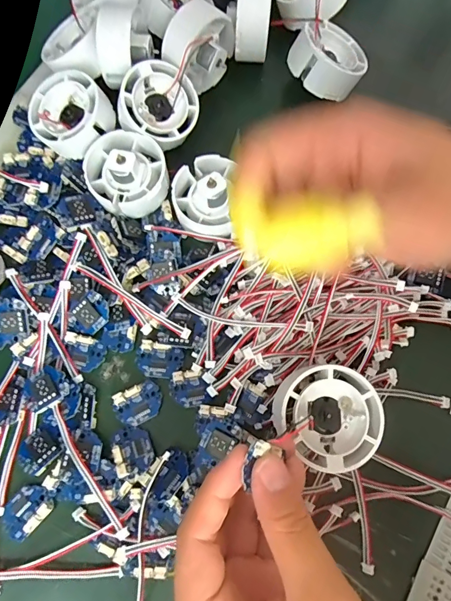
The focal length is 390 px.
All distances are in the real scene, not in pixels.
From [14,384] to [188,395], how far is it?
0.110 metres

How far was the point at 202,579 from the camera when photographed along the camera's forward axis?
0.146m

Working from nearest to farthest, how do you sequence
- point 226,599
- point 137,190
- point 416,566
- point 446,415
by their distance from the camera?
point 226,599 < point 416,566 < point 446,415 < point 137,190

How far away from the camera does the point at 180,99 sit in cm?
27.9

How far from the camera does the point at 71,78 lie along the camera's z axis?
27.0 centimetres

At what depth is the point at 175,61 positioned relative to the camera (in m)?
0.274

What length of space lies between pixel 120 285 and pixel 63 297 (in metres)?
0.040

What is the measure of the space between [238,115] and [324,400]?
26.6 cm

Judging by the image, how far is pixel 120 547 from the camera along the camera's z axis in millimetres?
211

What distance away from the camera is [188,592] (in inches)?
5.68

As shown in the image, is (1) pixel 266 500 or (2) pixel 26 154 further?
(2) pixel 26 154

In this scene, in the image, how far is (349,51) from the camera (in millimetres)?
292

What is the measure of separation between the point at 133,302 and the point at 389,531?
0.197 metres

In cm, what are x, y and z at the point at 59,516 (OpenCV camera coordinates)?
(-9.5, 12.4, 22.3)

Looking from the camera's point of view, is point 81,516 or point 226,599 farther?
point 81,516

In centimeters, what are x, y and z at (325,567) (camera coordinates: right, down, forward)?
(3.6, 9.7, 14.3)

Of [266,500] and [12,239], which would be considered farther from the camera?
[12,239]

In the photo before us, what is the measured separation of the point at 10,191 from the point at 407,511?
32.7 centimetres

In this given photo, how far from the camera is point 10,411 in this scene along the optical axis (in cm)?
24.1

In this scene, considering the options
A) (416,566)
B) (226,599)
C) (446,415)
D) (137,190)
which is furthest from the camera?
(137,190)

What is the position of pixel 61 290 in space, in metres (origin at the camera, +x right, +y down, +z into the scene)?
(-0.105, -0.007, 0.251)

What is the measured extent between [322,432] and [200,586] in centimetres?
9.7

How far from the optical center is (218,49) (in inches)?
10.87
